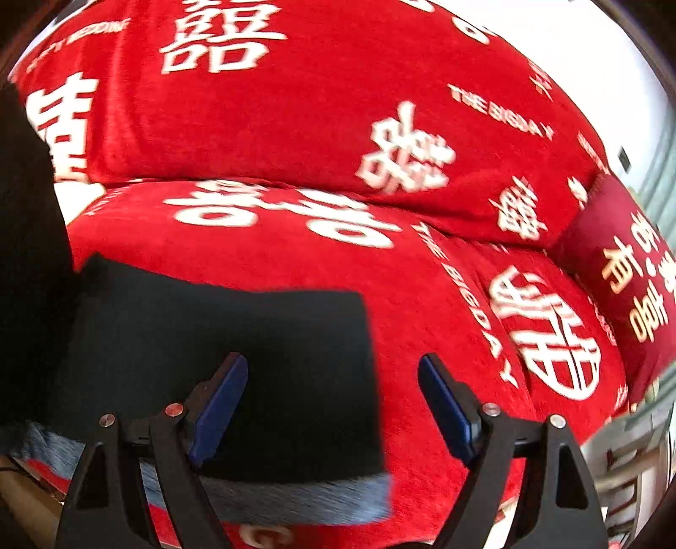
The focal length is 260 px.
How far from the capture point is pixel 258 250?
0.298m

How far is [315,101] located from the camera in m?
0.356

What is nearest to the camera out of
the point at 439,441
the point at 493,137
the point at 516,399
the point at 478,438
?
the point at 478,438

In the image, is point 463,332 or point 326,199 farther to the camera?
point 326,199

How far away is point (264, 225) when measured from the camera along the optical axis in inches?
13.52

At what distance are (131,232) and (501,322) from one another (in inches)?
22.38

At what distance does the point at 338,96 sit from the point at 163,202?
1.123ft

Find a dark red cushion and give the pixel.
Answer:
(625, 279)

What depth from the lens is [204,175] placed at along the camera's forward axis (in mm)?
425

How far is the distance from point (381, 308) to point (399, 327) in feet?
0.093

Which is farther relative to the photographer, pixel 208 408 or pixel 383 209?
pixel 383 209

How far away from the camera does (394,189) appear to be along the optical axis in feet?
1.527

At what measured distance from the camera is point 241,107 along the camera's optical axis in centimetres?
34.4

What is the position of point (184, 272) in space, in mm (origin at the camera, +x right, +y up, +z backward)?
(-157, 16, -247)

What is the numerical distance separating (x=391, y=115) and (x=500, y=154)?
10.64 inches

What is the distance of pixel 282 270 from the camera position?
0.281 m

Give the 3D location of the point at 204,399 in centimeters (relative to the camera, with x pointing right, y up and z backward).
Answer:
(-4.5, -4.0, -7.8)

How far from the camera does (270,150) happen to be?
39.9cm
